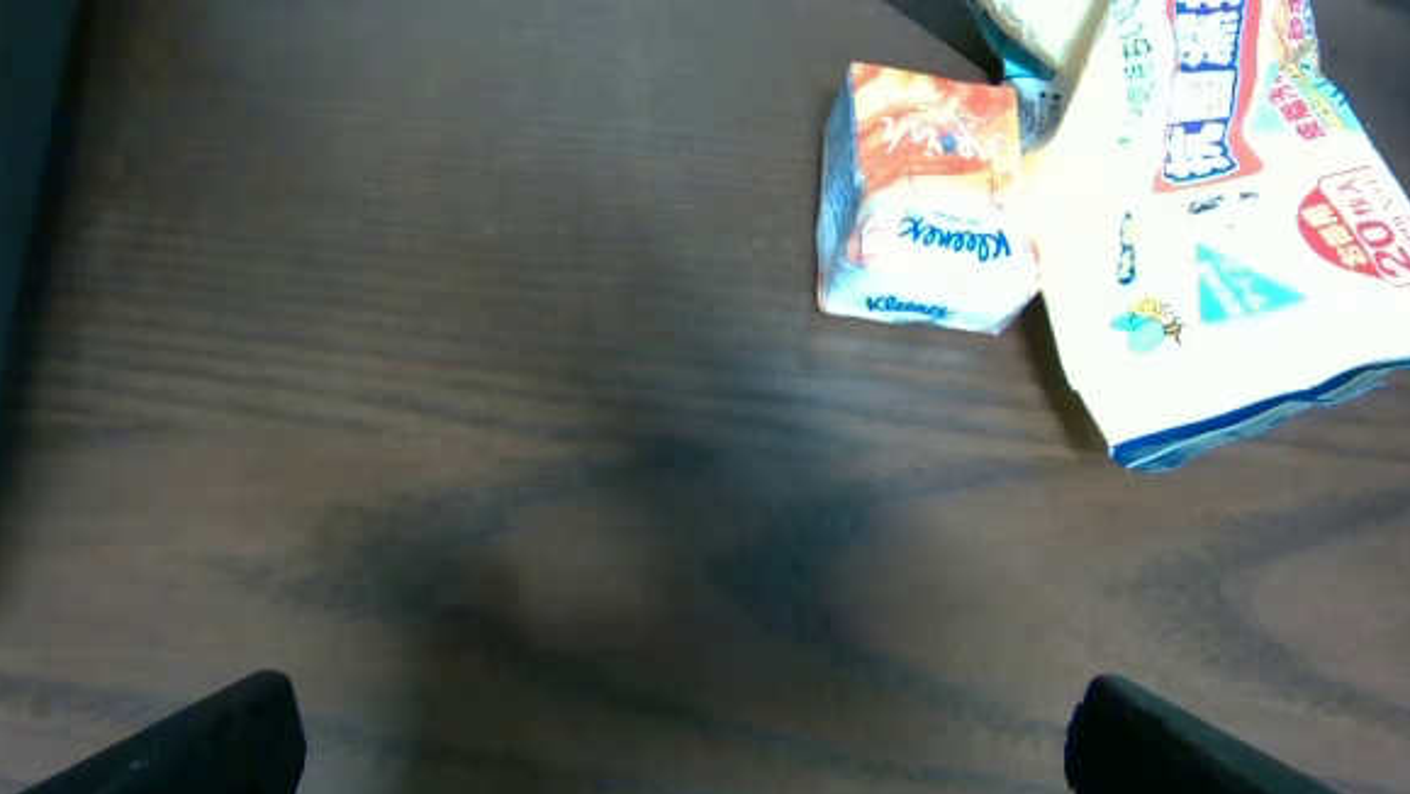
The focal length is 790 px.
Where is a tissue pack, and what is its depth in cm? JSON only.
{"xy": [931, 200], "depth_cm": 20.4}
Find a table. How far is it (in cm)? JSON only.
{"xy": [505, 488], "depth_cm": 19.8}
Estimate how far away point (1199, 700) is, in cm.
18.9
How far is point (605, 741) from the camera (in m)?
0.18
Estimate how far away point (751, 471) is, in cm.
20.4
